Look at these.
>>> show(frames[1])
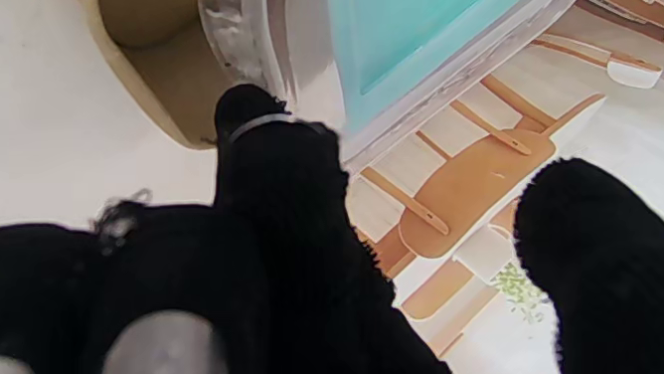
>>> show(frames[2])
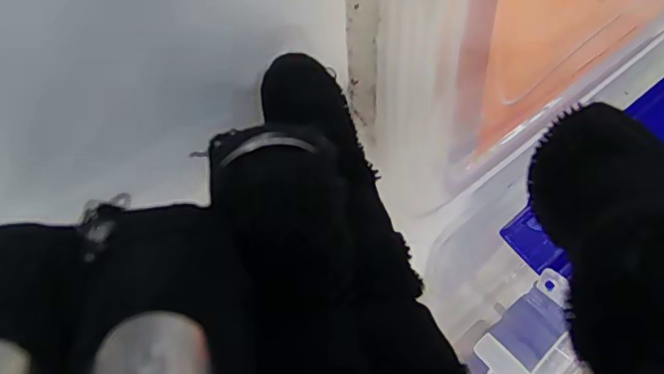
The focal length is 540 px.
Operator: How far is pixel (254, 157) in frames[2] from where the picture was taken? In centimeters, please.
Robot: 9.0 centimeters
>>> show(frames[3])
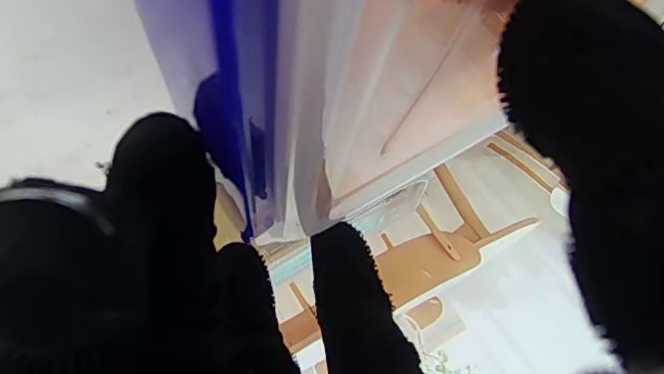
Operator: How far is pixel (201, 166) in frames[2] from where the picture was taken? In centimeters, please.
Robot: 12.3 centimeters
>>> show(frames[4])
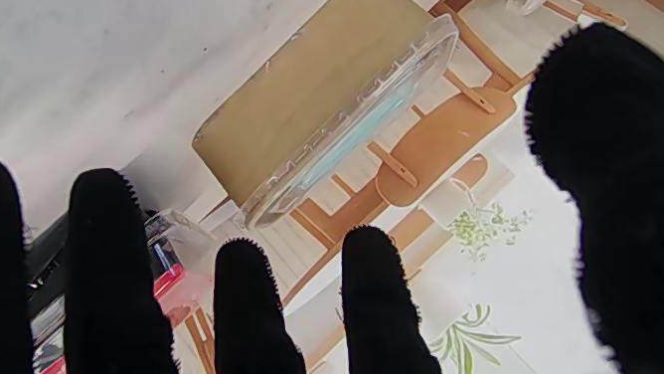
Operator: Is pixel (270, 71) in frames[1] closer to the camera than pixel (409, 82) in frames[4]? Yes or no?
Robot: yes
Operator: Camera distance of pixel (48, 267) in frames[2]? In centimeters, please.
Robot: 7.9 centimeters
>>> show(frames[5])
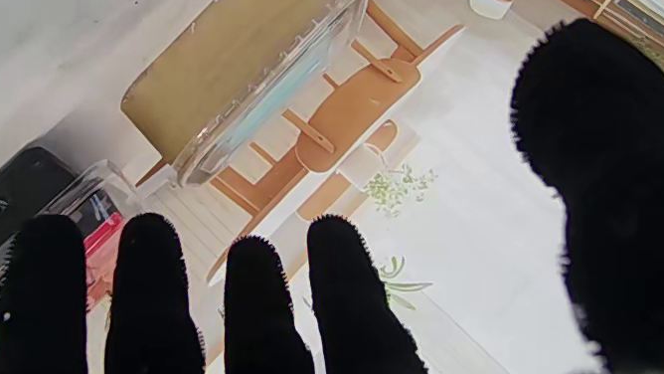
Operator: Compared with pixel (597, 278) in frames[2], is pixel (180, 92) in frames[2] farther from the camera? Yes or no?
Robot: yes
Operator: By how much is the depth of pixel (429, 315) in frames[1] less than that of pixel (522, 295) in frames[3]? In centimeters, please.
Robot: 16.9 centimeters
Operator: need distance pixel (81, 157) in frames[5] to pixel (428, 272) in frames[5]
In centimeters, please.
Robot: 37.0 centimeters
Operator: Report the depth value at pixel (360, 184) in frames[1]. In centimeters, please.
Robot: 48.6 centimeters
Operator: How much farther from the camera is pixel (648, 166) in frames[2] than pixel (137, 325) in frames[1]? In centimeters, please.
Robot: 2.7 centimeters
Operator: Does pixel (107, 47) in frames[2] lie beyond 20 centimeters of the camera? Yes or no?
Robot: no
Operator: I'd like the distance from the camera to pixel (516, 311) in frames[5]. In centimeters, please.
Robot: 57.5 centimeters
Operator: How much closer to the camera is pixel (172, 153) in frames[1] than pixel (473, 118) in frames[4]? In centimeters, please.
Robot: 31.3 centimeters
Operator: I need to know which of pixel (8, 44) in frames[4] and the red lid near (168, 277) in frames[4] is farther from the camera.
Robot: the red lid near (168, 277) in frames[4]
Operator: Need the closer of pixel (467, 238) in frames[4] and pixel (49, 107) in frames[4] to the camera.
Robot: pixel (49, 107) in frames[4]
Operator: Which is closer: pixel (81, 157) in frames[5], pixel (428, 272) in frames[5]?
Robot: pixel (81, 157) in frames[5]
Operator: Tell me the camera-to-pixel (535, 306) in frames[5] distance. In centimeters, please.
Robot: 57.9 centimeters
